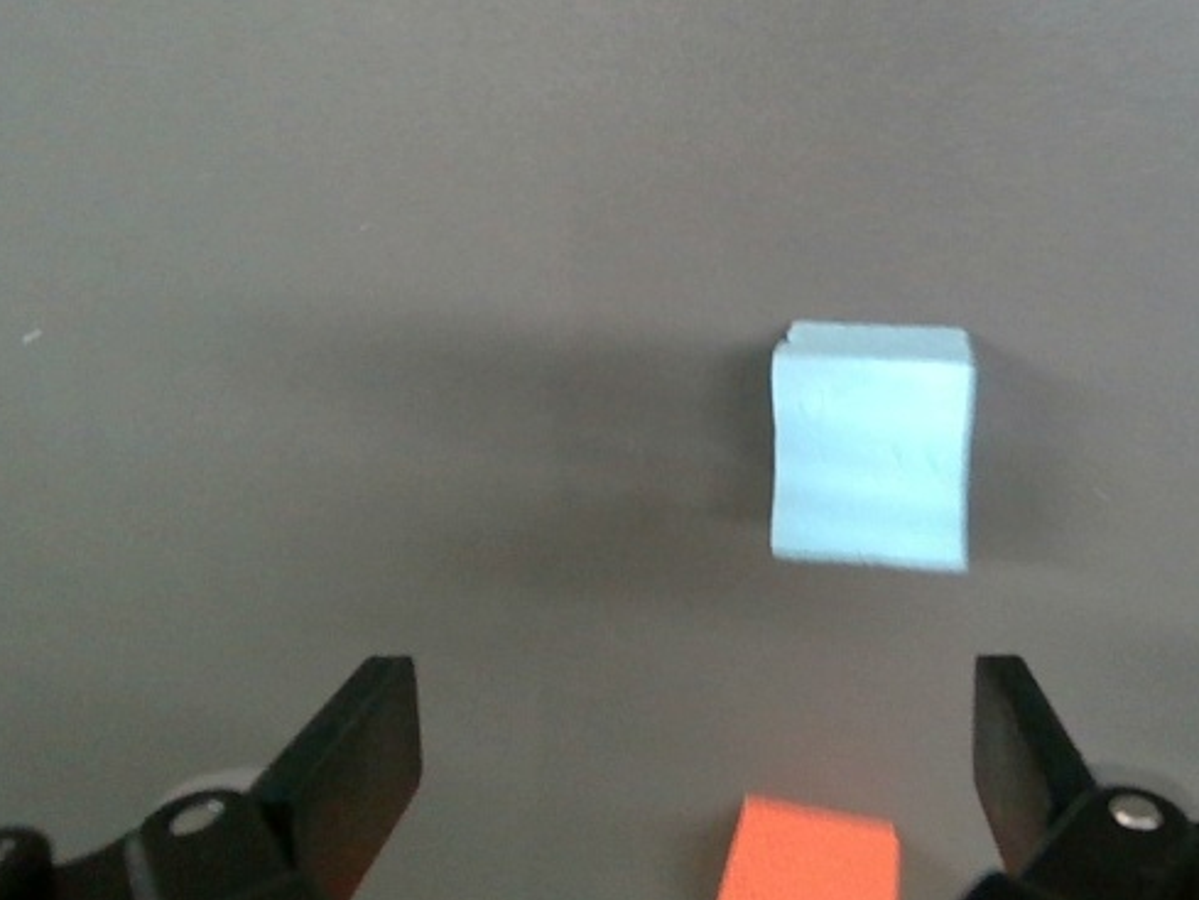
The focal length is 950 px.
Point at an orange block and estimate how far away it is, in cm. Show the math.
Position in the image: (812, 871)
Edge pixels: (727, 868), (898, 868)
Size in pixels = 898 - 727 = 171 px
True size ≈ 6.3 cm
Distance = focal length * true size / size in pixels = 950 * 6.3 / 171 = 35.0 cm
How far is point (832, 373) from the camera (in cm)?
27.4
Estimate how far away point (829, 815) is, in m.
0.366
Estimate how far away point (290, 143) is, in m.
0.355
